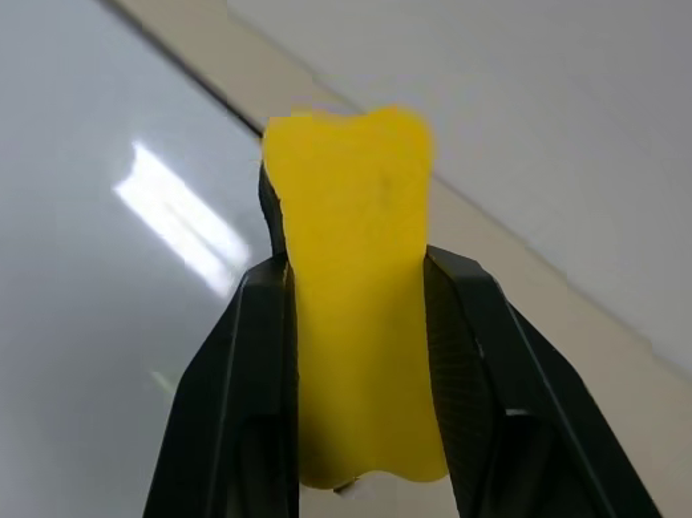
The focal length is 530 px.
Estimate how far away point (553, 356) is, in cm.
6.8
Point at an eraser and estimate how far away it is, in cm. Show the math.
Pixel: (357, 302)
Opposite edges: (345, 117), (368, 472)
Size in pixels = √((368 - 345)² + (472 - 117)²) = 356 px
Real size ≈ 6.4 cm
Distance from the camera = focal length × real size / size in pixels = 530 × 6.4 / 356 = 9.5 cm
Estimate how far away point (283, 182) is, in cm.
9.6
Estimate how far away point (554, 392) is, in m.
0.064
